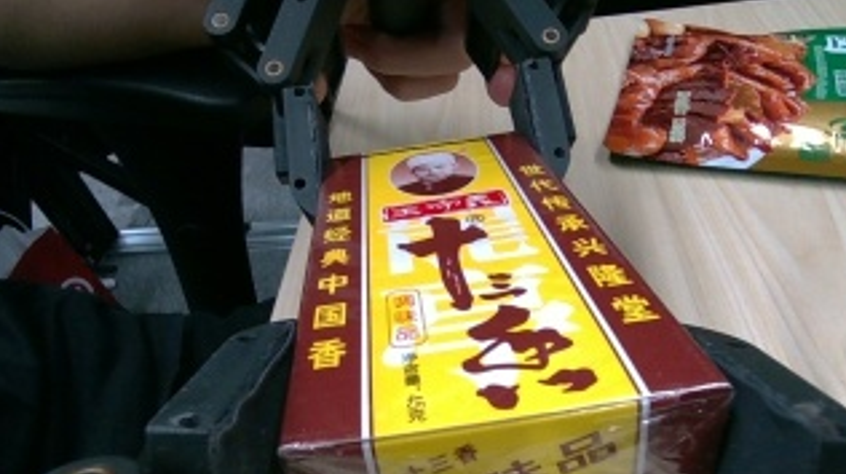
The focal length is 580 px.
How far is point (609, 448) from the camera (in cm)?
7.5
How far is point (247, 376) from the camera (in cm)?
7.6
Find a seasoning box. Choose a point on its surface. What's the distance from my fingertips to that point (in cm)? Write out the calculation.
Where the fingertips would meet: at (471, 350), depth ≈ 11.2 cm
Seasoning box: at (510, 397), depth ≈ 7.4 cm
Forward = object depth - fingertip depth = 7.4 - 11.2 = -3.8 cm
Right of the fingertips ≈ 0.2 cm
Down from the fingertips ≈ 0.4 cm
Distance = √(forward² + right² + down²) = √((-3.8)² + 0.2² + 0.4²) = 3.8 cm
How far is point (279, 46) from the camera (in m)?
0.162
